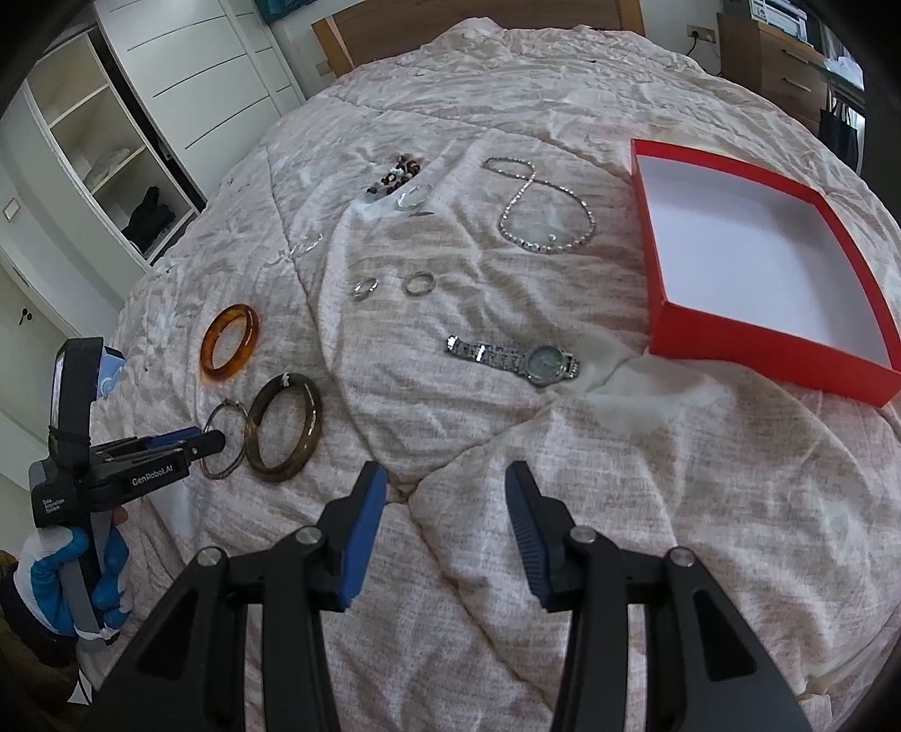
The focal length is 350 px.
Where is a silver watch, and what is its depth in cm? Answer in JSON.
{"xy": [545, 364], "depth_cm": 17.0}
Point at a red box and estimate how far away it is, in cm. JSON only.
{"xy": [711, 224], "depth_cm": 18.7}
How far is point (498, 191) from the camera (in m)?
0.26
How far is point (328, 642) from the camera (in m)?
0.12
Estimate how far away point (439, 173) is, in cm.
30.2
